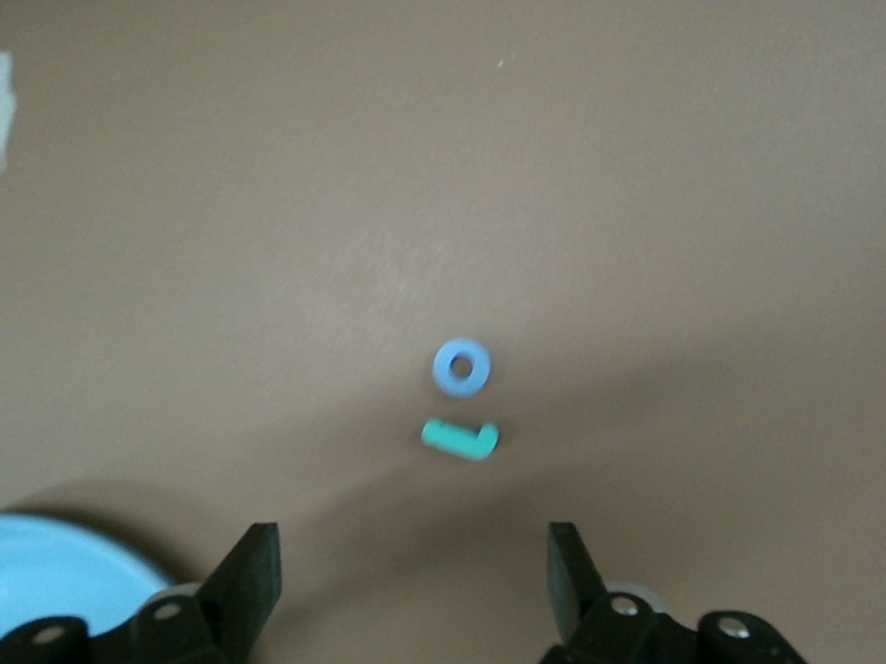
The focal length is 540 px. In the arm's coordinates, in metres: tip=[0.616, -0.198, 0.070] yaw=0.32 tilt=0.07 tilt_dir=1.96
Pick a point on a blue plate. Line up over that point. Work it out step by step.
Blue plate: at (60, 567)
Spot straight below the gripper: (425, 471)
Gap right in the picture ≈ -0.162 m
Gap up in the picture ≈ -0.038 m
Picture right, in the arm's axes = (cos(yaw), sin(yaw)) = (cos(0.32), sin(0.32)) = (0.949, 0.315)
Picture up, in the arm's axes = (-sin(yaw), cos(yaw)) = (-0.315, 0.949)
Move = gap right · picture right + gap up · picture up = -0.162 · (0.949, 0.315) + (-0.038) · (-0.315, 0.949) = (-0.142, -0.087) m
Target = tip + move = (0.616, -0.198) + (-0.142, -0.087) = (0.474, -0.285) m
Length of the move = √((-0.142)² + (-0.087)²) = 0.167 m
Lined up to begin with (within 0.02 m)? 0.167 ≥ 0.02, so no
